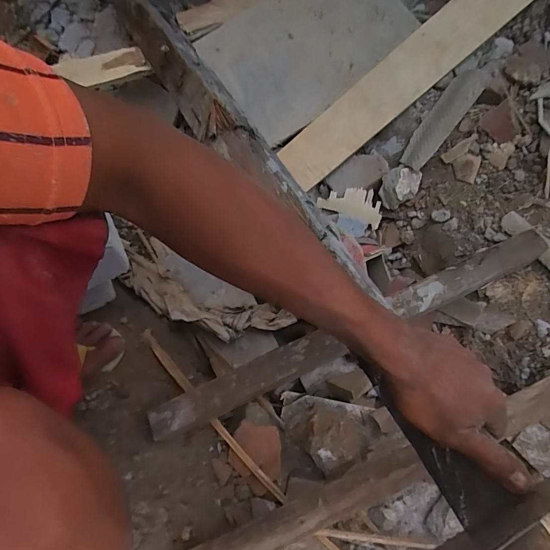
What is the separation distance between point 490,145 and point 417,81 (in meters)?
0.20

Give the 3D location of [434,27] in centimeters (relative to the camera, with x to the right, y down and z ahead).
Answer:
(31.2, -48.4, 74.5)

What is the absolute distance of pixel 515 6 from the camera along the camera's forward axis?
72.3cm

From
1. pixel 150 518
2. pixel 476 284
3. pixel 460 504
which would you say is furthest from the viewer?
pixel 476 284

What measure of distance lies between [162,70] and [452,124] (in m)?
0.50

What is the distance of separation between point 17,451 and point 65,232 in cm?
10.1

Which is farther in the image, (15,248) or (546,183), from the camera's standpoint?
(546,183)

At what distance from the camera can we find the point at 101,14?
825 mm

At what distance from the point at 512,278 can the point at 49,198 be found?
63.1 cm

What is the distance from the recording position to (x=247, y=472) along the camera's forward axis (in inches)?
21.45

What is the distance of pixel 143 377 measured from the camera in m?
0.56

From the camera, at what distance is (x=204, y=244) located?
0.23m

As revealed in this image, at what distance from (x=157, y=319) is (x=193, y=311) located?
0.07 m

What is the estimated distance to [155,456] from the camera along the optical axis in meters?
0.51

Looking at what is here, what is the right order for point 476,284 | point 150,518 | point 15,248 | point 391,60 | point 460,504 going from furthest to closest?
point 391,60, point 476,284, point 150,518, point 460,504, point 15,248

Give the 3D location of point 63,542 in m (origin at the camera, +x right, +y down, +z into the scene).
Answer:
(-0.084, 0.105, 0.151)

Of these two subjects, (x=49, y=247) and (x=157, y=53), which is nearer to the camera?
(x=49, y=247)

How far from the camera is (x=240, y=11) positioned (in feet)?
2.66

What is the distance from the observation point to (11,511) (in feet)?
0.47

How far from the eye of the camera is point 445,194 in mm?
679

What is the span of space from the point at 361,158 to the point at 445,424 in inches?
22.04

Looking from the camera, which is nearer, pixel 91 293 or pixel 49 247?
pixel 49 247

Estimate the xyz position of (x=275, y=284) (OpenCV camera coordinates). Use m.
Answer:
(0.000, 0.006, 0.247)
